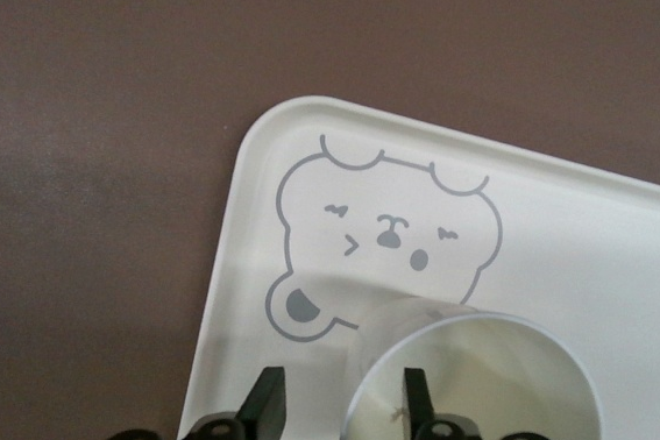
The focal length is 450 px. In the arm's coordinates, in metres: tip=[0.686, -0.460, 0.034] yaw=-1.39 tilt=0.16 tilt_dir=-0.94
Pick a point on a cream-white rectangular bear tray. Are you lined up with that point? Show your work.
Cream-white rectangular bear tray: at (360, 206)
Spot straight below the gripper: (341, 408)
Error right in the picture ≈ 0.013 m
Error up in the picture ≈ 0.075 m
Picture right, in the arm's axes = (cos(yaw), sin(yaw)) = (cos(-1.39), sin(-1.39)) = (0.180, -0.984)
Picture up, in the arm's axes = (-sin(yaw), cos(yaw)) = (0.984, 0.180)
Move = error right × picture right + error up × picture up = 0.013 × (0.180, -0.984) + 0.075 × (0.984, 0.180) = (0.076, 0.001) m
New position = tip + move = (0.686, -0.460) + (0.076, 0.001) = (0.762, -0.459) m
Distance to move = √(0.076² + 0.001²) = 0.076 m
Lined up (within 0.02 m)? 0.076 ≥ 0.02, so no
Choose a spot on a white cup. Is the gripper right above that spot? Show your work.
White cup: at (499, 371)
Spot straight below the gripper: (341, 408)
Error right in the picture ≈ 0.065 m
Error up in the picture ≈ 0.006 m
Picture right, in the arm's axes = (cos(yaw), sin(yaw)) = (cos(-1.39), sin(-1.39)) = (0.180, -0.984)
Picture up, in the arm's axes = (-sin(yaw), cos(yaw)) = (0.984, 0.180)
Move = error right × picture right + error up × picture up = 0.065 × (0.180, -0.984) + 0.006 × (0.984, 0.180) = (0.018, -0.063) m
New position = tip + move = (0.686, -0.460) + (0.018, -0.063) = (0.704, -0.523) m
Distance to move = √(0.018² + (-0.063)²) = 0.066 m
Lined up (within 0.02 m)? 0.066 ≥ 0.02, so no
